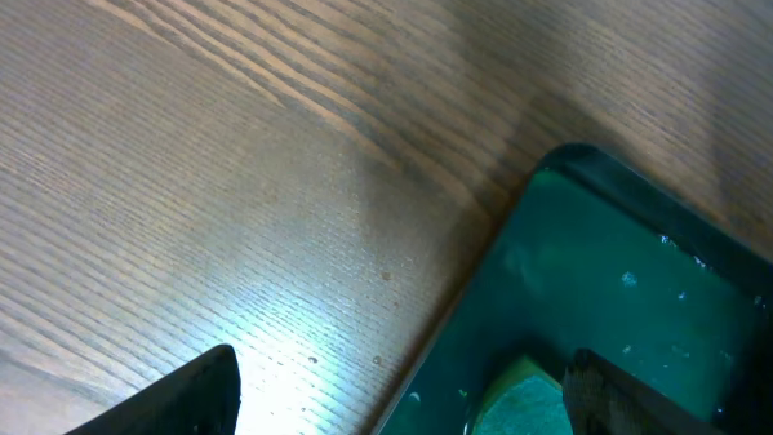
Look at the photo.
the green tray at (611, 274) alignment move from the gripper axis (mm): 126 right; 67 down
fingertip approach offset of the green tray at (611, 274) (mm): 141
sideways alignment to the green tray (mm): 126 right
